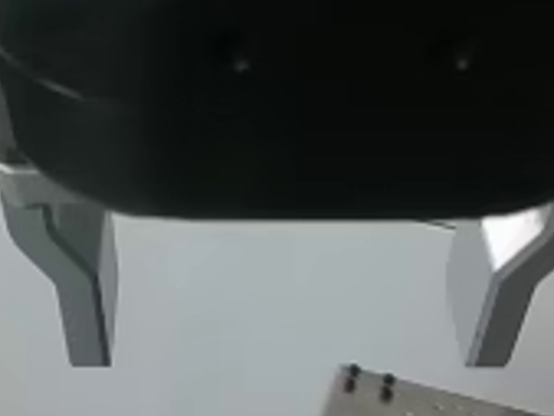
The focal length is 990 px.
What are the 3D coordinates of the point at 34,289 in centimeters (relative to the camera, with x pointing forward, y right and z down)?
(141.9, -35.1, 11.8)

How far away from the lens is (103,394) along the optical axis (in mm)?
1445

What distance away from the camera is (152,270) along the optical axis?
1373mm

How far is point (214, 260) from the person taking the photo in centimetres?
134.9

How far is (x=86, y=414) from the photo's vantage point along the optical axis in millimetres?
1459

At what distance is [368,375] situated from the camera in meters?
0.85

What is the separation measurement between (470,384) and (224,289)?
35.1cm

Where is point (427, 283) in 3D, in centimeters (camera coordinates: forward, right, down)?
(129.9, 19.5, 9.8)

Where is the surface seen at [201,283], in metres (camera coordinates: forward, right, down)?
(1.365, -0.104, 0.104)

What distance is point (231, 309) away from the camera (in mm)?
1366

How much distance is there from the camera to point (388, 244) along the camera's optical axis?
1.29 meters

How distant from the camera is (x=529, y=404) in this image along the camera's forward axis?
1.30 m

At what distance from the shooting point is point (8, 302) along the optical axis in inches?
56.46

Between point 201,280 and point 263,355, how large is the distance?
13.7 cm
